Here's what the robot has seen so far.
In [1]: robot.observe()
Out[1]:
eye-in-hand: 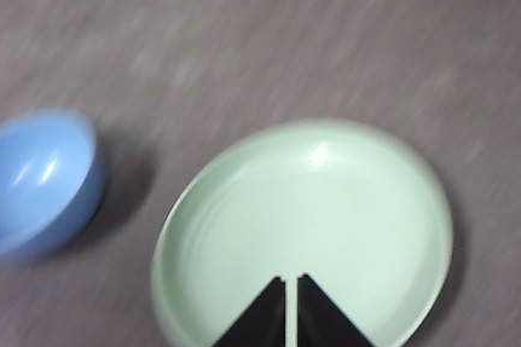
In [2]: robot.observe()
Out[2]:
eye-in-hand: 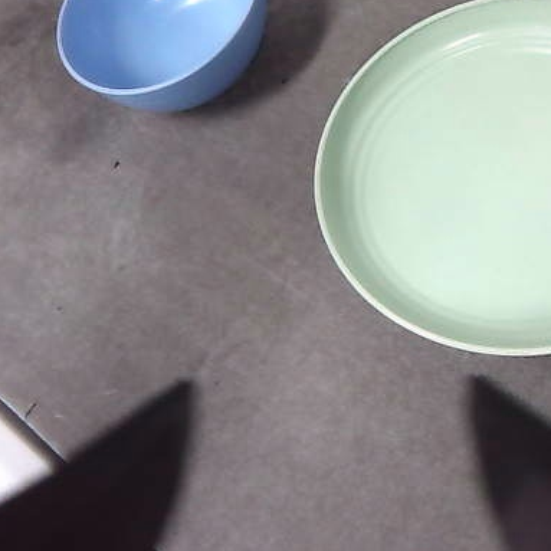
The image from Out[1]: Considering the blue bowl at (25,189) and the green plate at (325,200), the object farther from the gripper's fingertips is the blue bowl.
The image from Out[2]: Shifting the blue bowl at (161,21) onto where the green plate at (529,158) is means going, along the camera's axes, 22.1 centimetres right, 11.0 centimetres down and 10.9 centimetres back.
